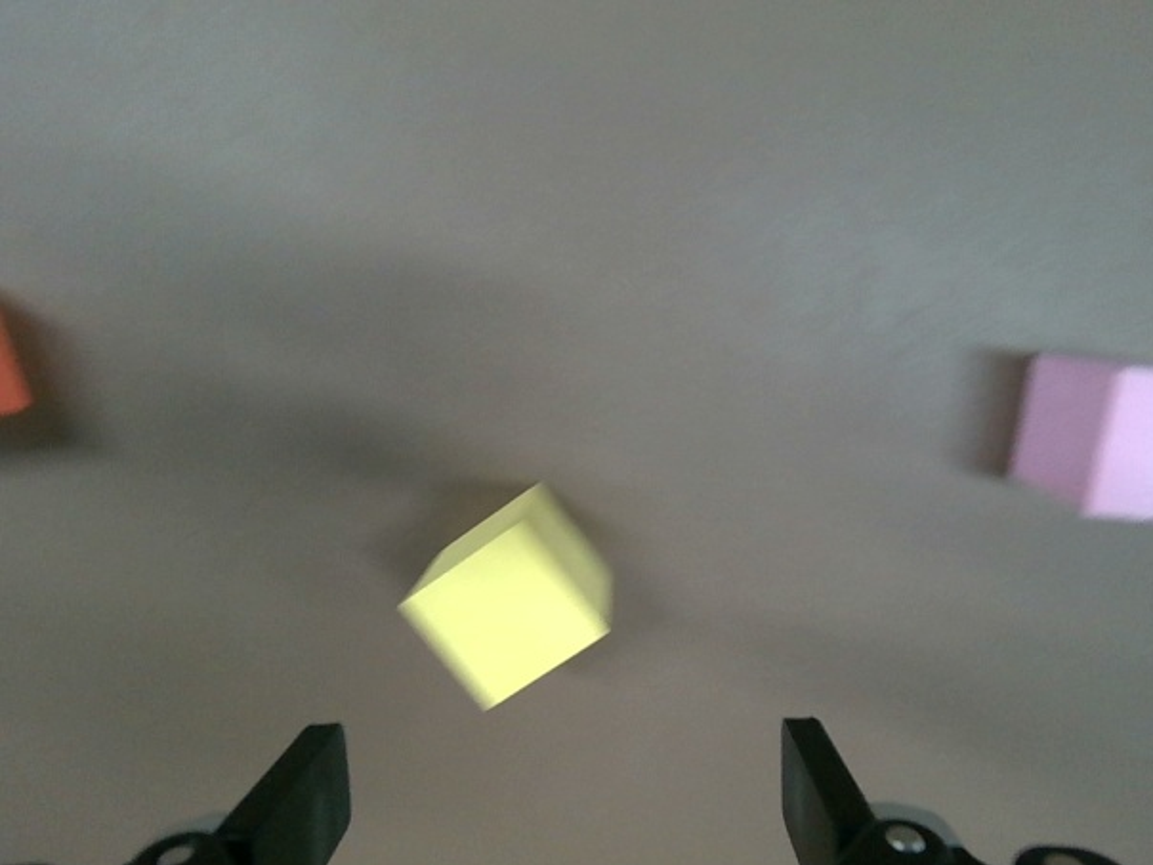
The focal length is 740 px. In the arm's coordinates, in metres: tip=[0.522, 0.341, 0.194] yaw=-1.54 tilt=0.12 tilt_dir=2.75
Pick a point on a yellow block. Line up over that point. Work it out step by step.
Yellow block: at (506, 594)
Going straight down, the gripper lands at: (609, 493)
Offset right in the image ≈ -0.038 m
Offset up in the image ≈ -0.022 m
Image right, in the arm's axes = (cos(yaw), sin(yaw)) = (cos(-1.54), sin(-1.54)) = (0.031, -1.000)
Image up, in the arm's axes = (-sin(yaw), cos(yaw)) = (1.000, 0.031)
Move = offset right * image right + offset up * image up = -0.038 * (0.031, -1.000) + (-0.022) * (1.000, 0.031) = (-0.023, 0.037) m
New position = tip + move = (0.522, 0.341) + (-0.023, 0.037) = (0.499, 0.378) m
Distance to move = sqrt((-0.023)^2 + 0.037^2) = 0.044 m
Lined up before moving (within 0.02 m)? 0.044 >= 0.02, so no
